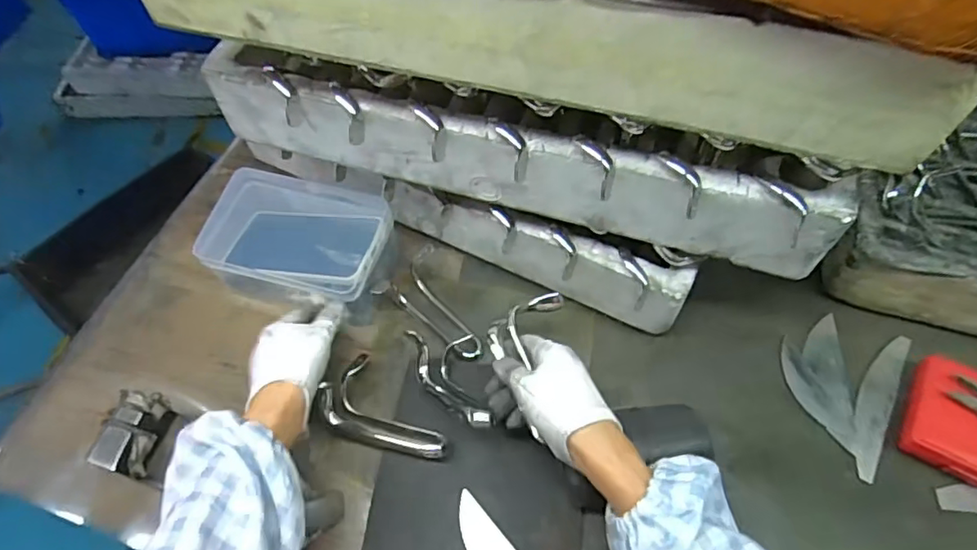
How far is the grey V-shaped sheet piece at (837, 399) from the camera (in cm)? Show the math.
Edges: (903, 336), (863, 481)
True size ≈ 14.5 cm
Apparent size = √((903 − 863)² + (481 − 336)²) = 150 px
Focal length ≈ 570 px
Distance = focal length × true size / apparent size = 570 × 14.5 / 150 = 55.1 cm
